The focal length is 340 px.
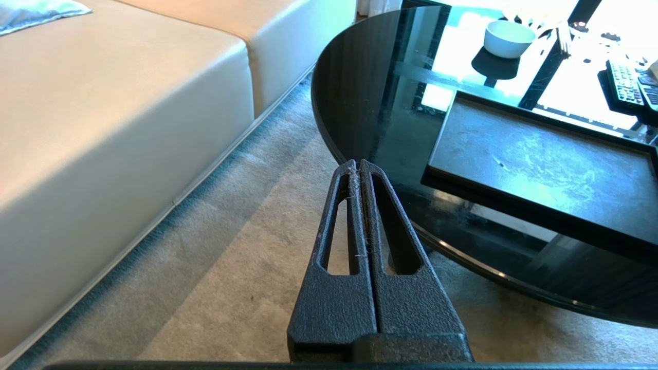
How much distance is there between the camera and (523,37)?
0.823 metres

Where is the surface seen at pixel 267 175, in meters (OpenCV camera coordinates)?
(-0.206, -0.059, 1.126)

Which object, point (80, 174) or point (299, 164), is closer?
point (80, 174)

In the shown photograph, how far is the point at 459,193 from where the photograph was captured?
0.508m

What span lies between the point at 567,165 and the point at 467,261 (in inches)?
11.12

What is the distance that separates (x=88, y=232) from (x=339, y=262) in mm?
563

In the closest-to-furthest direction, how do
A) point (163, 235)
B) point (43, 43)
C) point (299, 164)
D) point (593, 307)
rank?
point (593, 307) < point (43, 43) < point (163, 235) < point (299, 164)

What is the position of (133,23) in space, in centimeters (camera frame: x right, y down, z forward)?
(-50.4, -44.1, 86.1)

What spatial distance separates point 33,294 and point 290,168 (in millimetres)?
736

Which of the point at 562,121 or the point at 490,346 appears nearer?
the point at 562,121

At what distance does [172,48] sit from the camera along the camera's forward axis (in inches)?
31.12

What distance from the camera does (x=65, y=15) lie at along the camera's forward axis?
836 millimetres

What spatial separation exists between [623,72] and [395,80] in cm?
54.0

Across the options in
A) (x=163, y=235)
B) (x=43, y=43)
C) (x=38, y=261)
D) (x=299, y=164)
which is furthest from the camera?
(x=299, y=164)

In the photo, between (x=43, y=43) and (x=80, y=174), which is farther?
(x=43, y=43)

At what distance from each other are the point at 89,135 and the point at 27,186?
0.121 metres

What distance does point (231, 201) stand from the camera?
3.435 feet

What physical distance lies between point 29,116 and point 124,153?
0.160 metres

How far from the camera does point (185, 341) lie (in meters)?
0.764

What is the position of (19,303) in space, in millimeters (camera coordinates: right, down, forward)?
(-519, 185, 563)

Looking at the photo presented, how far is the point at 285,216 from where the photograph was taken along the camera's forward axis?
1.017 m

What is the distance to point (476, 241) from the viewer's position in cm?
45.4

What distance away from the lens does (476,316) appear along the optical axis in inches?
32.88
